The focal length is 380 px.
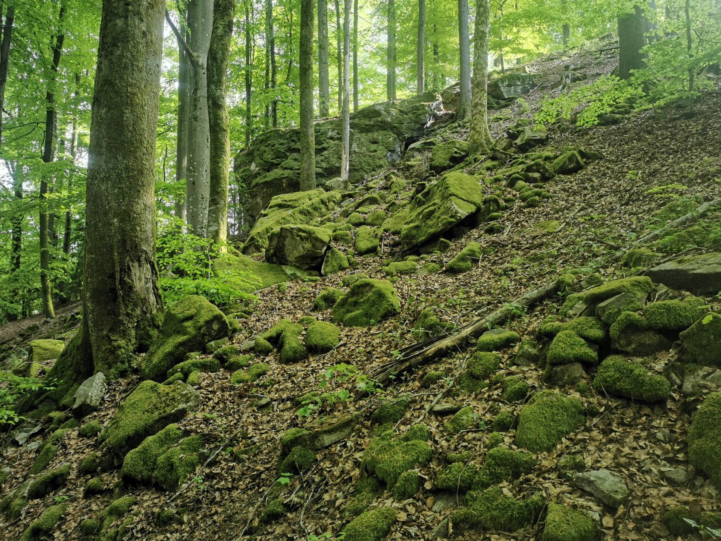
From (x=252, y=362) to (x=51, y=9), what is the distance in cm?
1492

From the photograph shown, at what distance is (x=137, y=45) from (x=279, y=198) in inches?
305

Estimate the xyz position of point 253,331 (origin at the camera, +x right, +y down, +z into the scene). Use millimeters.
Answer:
(-1847, 1044, 6516)

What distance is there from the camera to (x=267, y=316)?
23.2 ft

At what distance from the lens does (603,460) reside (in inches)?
103

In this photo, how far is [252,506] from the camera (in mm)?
3561

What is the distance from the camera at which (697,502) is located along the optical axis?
216 cm

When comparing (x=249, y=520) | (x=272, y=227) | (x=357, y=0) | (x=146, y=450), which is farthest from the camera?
(x=357, y=0)

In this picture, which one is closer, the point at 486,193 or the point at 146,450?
the point at 146,450

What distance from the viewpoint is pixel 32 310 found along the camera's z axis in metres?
22.9

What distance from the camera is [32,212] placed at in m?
13.2

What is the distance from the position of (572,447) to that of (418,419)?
1.35 meters

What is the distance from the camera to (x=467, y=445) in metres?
3.17

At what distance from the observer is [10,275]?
14.5 m

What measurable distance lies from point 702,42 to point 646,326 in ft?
23.2

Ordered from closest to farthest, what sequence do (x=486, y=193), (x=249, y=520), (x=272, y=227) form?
1. (x=249, y=520)
2. (x=486, y=193)
3. (x=272, y=227)

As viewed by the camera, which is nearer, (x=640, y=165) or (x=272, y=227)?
(x=640, y=165)

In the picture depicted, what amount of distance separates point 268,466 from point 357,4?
2961 centimetres

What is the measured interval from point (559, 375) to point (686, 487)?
1.22m

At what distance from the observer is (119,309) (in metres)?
5.54

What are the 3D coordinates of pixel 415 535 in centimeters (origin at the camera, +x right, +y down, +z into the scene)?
(38, 186, 265)

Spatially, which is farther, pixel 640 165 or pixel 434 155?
pixel 434 155

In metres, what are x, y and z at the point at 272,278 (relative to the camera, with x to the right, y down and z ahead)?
(-2.06, 0.19, 8.82)
